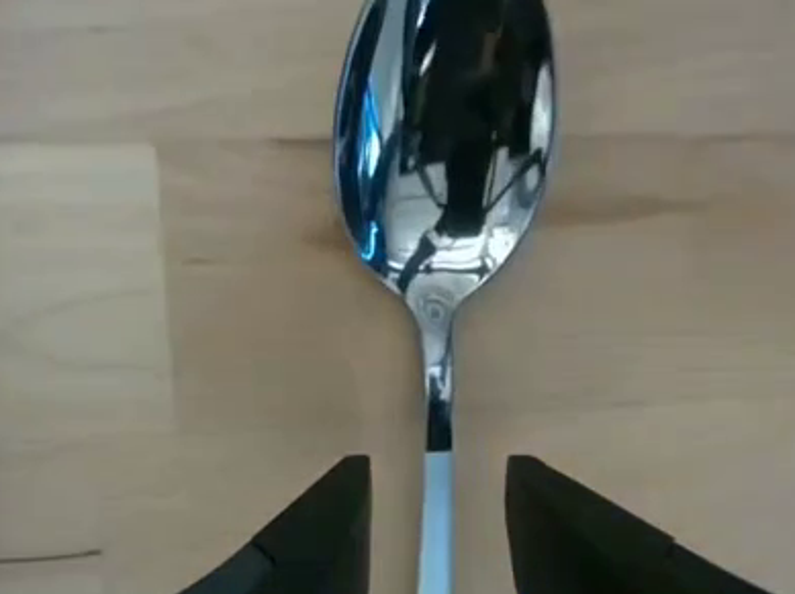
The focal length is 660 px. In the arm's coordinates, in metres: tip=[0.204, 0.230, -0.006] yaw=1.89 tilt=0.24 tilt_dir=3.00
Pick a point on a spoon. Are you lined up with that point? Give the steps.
Spoon: pixel (444, 141)
Going straight down, the gripper lands at: (441, 474)
Gap right in the image: about 0.000 m
Gap up in the image: about 0.054 m
Image right, in the arm's axes = (cos(yaw), sin(yaw)) = (cos(1.89), sin(1.89)) = (-0.314, 0.949)
Image up, in the arm's axes = (-sin(yaw), cos(yaw)) = (-0.949, -0.314)
Move = gap right * image right + gap up * image up = 0.000 * (-0.314, 0.949) + 0.054 * (-0.949, -0.314) = (-0.051, -0.017) m
Goal = tip + move = (0.204, 0.230) + (-0.051, -0.017) = (0.153, 0.213) m
Length of the move = sqrt((-0.051)^2 + (-0.017)^2) = 0.054 m
Lined up (within 0.02 m)? 0.054 >= 0.02, so no
